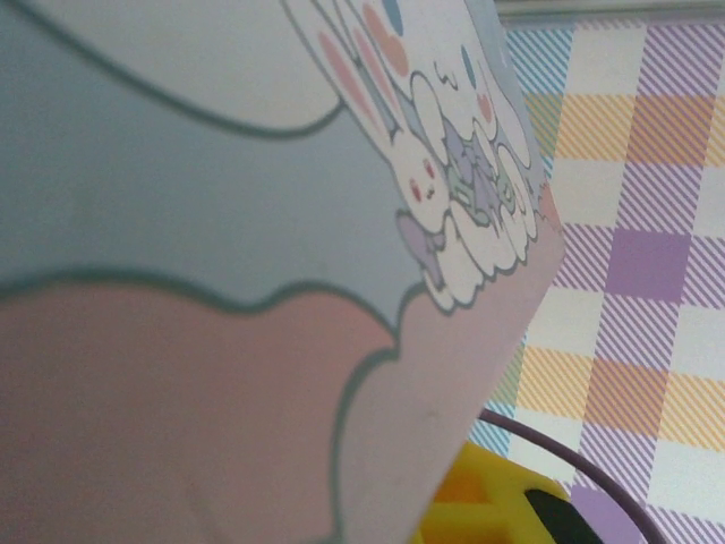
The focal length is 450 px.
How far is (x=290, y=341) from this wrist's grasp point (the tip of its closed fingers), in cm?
5.1

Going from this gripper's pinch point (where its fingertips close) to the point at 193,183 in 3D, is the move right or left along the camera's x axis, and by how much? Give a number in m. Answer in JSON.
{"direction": "left", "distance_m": 0.018}

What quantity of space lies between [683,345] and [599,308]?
0.106 meters

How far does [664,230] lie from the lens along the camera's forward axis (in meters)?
0.570

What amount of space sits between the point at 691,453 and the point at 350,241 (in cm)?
69.3

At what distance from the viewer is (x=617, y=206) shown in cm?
58.8

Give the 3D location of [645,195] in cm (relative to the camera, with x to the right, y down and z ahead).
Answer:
(37.9, -10.2, 57.8)

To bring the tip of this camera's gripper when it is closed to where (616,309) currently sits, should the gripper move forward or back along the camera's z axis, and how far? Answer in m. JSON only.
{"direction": "forward", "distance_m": 0.493}

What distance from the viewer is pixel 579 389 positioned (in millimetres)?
598

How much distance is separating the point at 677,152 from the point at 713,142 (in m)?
0.038

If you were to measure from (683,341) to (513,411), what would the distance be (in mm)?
232

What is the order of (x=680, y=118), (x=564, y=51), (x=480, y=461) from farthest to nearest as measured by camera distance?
1. (x=564, y=51)
2. (x=680, y=118)
3. (x=480, y=461)

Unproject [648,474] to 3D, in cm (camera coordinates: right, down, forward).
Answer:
(37.9, 26.0, 57.1)

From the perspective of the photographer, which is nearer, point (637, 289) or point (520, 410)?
point (637, 289)

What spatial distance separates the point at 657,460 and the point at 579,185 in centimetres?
37.3

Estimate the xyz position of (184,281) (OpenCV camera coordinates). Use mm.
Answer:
(-17, 1, 43)

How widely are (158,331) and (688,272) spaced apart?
683 millimetres

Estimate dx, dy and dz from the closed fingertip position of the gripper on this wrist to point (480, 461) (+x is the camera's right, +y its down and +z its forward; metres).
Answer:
(0.019, -0.005, -0.023)

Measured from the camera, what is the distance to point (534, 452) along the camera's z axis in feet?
2.018

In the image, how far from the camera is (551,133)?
61.6cm

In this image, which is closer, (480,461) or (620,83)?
(480,461)

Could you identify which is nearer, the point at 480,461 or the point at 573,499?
the point at 480,461

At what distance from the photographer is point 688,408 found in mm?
558

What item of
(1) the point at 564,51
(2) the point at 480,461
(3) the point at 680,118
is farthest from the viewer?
(1) the point at 564,51

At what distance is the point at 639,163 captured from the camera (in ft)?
1.904

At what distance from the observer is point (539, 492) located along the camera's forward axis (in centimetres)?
6.1

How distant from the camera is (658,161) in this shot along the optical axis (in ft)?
1.882
